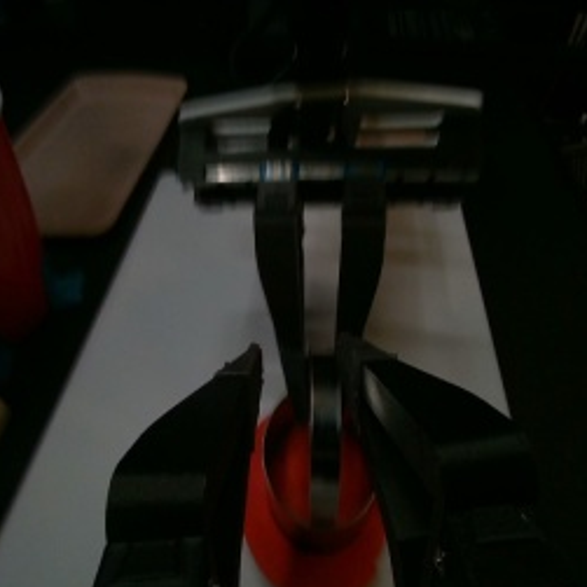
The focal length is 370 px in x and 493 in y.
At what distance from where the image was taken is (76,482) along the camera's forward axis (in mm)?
199

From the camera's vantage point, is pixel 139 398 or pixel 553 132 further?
pixel 553 132

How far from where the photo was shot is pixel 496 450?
72 millimetres

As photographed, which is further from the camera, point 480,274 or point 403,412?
point 480,274

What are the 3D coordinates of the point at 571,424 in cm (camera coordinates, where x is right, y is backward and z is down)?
(16.7, -21.5, 5.9)

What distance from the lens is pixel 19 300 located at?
22.4 centimetres

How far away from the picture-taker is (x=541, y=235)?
303 mm

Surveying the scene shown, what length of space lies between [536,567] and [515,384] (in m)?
0.193

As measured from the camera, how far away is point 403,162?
0.165 meters

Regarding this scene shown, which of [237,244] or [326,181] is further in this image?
[237,244]

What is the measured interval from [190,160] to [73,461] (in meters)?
0.145

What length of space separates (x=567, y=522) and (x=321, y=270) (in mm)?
185

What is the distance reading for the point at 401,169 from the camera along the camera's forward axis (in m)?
0.165

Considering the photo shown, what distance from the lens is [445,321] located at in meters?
0.256

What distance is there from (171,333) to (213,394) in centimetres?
16.3

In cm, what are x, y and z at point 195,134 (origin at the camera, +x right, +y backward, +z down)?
(-4.7, -17.4, -5.7)

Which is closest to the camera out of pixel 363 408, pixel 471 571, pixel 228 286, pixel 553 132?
pixel 471 571

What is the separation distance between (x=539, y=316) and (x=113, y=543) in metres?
0.284

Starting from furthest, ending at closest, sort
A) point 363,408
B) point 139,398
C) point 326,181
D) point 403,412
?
point 139,398
point 326,181
point 363,408
point 403,412

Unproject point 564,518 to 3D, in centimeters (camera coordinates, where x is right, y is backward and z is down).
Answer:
(14.3, -18.8, 8.9)

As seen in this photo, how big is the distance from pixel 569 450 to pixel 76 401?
11.64 inches

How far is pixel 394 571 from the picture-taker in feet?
0.331

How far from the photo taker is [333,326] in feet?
0.833
